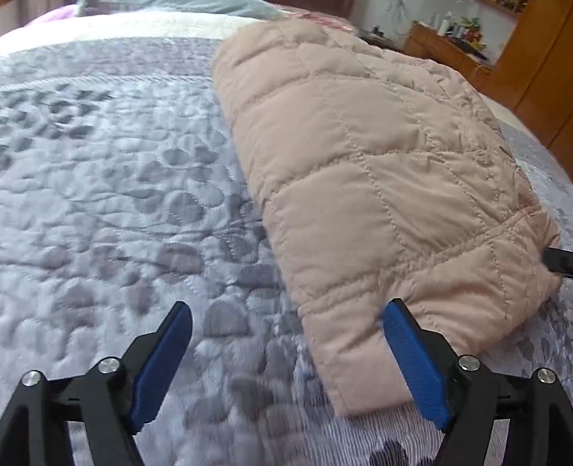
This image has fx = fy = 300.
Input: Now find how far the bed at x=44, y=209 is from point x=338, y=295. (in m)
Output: Approx. 0.185 meters
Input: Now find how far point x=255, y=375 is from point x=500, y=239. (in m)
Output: Approx. 0.144 meters
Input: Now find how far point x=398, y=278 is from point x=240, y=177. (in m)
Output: Approx. 0.131 meters
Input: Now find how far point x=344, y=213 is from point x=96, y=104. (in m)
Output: Approx. 0.249 meters
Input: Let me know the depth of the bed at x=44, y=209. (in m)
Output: Approx. 0.147 meters
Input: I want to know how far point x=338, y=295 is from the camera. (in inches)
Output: Approx. 4.6 inches
